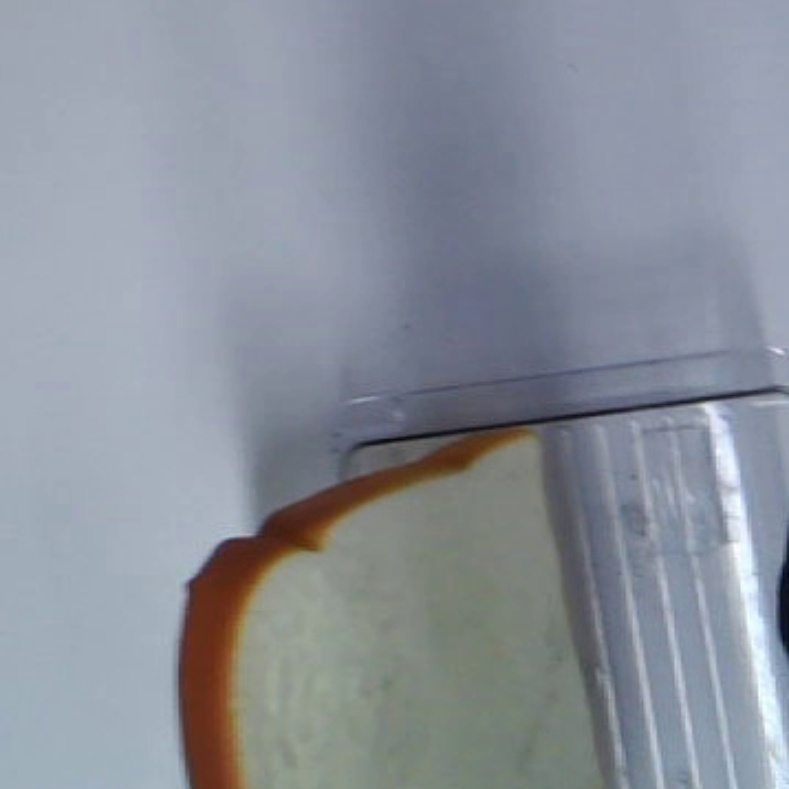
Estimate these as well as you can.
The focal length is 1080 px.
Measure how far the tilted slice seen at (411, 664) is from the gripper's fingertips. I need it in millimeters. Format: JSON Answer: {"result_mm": 171}
